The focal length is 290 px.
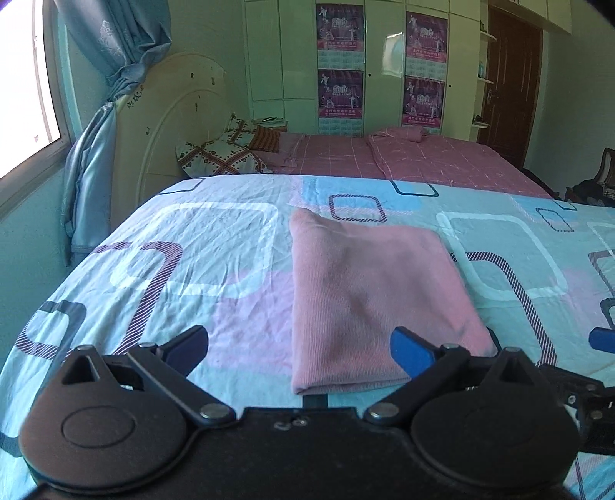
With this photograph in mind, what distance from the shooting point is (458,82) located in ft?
6.244

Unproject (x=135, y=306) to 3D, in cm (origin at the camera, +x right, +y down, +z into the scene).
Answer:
(-22.4, 6.2, 33.8)

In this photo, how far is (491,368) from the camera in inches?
2.89

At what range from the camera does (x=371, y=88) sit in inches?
81.56

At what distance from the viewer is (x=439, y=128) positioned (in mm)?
2213

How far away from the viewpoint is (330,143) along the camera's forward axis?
1.774m

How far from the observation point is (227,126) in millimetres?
1600

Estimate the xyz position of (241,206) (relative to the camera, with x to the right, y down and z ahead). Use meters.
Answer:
(-0.119, -0.109, 0.557)

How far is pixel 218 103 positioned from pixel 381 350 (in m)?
1.649

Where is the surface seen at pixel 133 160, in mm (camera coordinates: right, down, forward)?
(-553, -333, 786)

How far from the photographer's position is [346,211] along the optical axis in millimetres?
549

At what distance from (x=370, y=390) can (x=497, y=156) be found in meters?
2.002

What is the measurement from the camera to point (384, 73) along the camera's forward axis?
197.5 centimetres

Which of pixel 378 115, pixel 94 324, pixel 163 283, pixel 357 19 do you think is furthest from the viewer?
pixel 378 115

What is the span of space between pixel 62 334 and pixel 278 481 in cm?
40.8

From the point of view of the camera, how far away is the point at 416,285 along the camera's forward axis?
0.324m

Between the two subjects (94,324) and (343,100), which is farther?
(343,100)

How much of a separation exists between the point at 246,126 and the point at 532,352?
1.802m

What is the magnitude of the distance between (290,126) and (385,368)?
248.5cm

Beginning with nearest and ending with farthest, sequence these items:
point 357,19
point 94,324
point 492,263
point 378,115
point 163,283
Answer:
1. point 94,324
2. point 163,283
3. point 492,263
4. point 357,19
5. point 378,115

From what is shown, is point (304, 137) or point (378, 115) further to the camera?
point (378, 115)

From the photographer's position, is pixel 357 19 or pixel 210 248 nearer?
pixel 210 248
